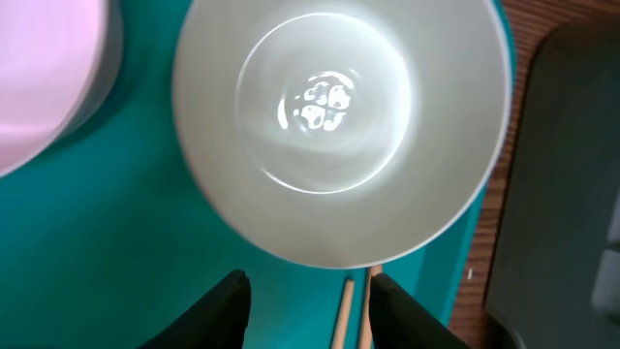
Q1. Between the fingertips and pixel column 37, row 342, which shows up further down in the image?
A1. pixel column 37, row 342

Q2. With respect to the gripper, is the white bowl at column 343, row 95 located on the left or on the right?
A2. right

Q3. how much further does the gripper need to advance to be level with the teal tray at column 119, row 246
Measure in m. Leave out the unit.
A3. 0.047

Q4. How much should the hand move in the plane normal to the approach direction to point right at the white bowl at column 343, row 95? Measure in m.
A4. right by 0.015; up by 0.042

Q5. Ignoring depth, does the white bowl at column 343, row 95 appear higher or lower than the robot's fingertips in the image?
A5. higher

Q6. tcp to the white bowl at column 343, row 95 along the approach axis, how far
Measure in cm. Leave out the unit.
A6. 7.4

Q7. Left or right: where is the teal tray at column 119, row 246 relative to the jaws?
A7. left

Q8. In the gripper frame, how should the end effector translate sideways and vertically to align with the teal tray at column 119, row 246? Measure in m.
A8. left by 0.090; down by 0.023

